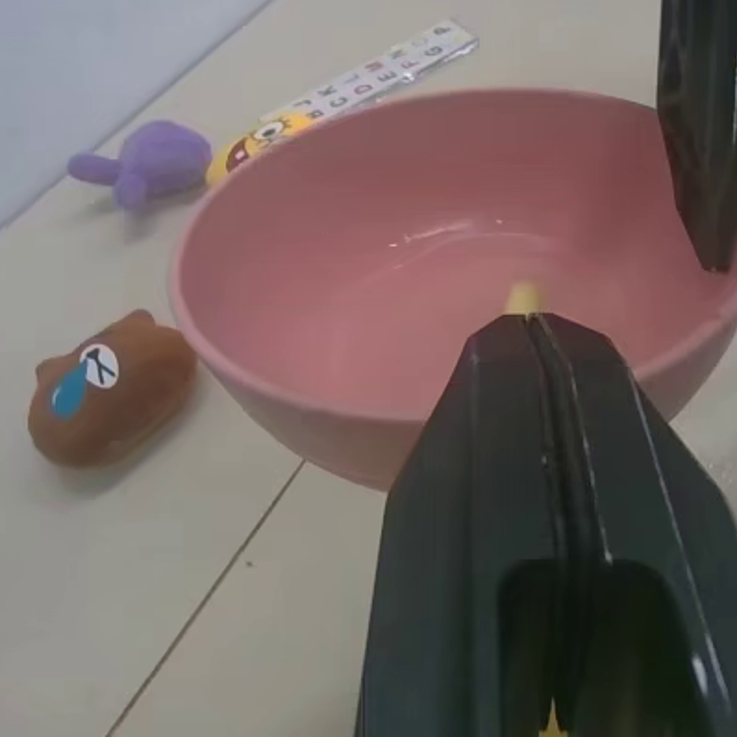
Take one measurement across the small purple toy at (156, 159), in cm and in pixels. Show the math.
True span ≈ 9.9 cm
Edge pixels: (95, 184), (207, 140)
Apparent span = √((207 - 95)² + (184 - 140)²) = 120 px
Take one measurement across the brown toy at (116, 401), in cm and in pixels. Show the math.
True span ≈ 6.3 cm
Edge pixels: (84, 343), (140, 445)
Apparent span = √((140 - 84)² + (445 - 343)²) = 116 px
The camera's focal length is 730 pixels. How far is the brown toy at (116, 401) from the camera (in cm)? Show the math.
Distance = focal length · true span / apparent span = 730 · 6.3 / 116 = 39.6 cm
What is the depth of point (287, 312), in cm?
18.9
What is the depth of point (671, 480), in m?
0.063
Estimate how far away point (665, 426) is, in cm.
6.8
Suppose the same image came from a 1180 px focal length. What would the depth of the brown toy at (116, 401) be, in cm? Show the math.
Distance = focal length · true span / apparent span = 1180 · 6.3 / 116 = 64.1 cm
